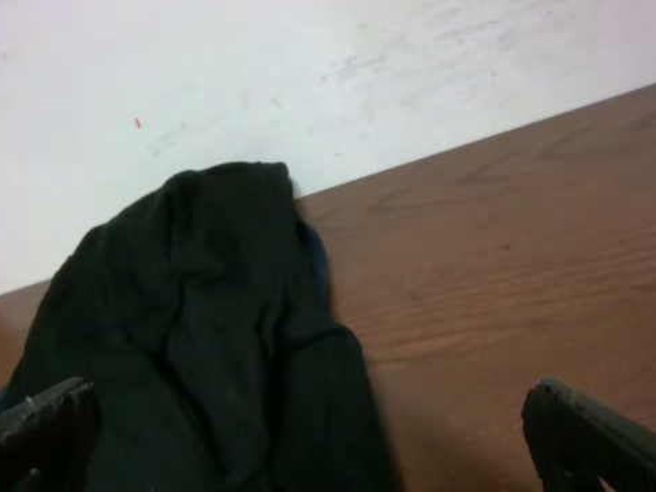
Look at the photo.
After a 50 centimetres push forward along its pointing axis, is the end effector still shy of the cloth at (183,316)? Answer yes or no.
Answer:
no
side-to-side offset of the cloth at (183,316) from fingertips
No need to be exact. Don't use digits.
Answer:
ten centimetres to the left
